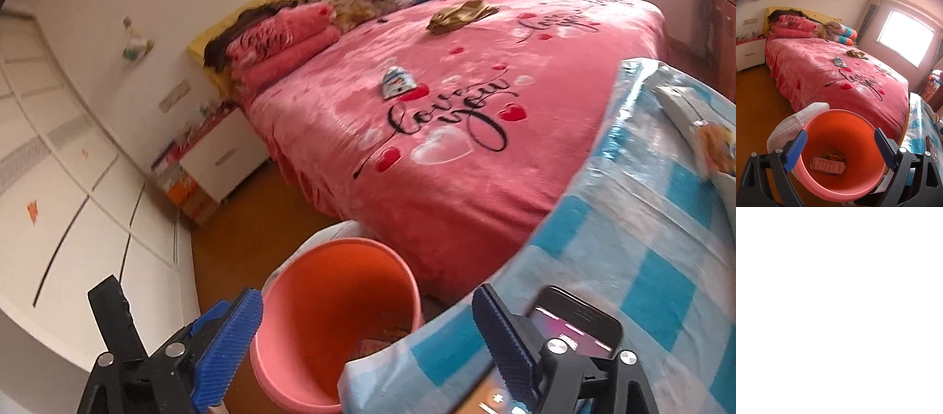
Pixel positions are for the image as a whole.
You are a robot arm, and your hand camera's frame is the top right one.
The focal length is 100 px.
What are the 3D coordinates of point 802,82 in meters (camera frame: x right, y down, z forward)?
(-0.201, -0.114, 0.499)

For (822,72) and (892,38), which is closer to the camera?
(822,72)

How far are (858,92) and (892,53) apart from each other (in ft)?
8.879

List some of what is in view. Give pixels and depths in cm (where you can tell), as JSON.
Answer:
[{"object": "wooden dresser", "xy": [937, 93]}, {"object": "yellow snack wrapper", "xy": [834, 155], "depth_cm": 31.3}, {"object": "pink bed", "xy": [826, 76], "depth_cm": 46.3}, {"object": "orange bucket", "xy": [826, 127], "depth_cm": 25.8}, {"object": "crumpled gold wrapper", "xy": [856, 53], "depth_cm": 104.2}, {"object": "white cushion", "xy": [790, 126], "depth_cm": 21.7}]

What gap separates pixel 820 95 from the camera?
0.433 meters

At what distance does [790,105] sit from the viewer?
84.1cm

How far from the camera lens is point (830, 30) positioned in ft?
4.977

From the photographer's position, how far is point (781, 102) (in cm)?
82.7

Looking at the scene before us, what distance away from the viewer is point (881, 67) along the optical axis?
42.89 inches

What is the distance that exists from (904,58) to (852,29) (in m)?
1.591

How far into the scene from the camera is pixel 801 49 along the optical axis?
680mm

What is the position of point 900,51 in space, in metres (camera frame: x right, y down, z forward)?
(1.756, -1.524, 2.121)

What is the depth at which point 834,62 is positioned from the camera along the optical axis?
2.112ft

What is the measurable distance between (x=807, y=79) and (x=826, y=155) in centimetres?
37.4

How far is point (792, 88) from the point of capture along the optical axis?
579 millimetres

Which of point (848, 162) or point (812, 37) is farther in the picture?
point (812, 37)

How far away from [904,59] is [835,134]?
9.400ft

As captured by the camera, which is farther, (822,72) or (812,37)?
(812,37)
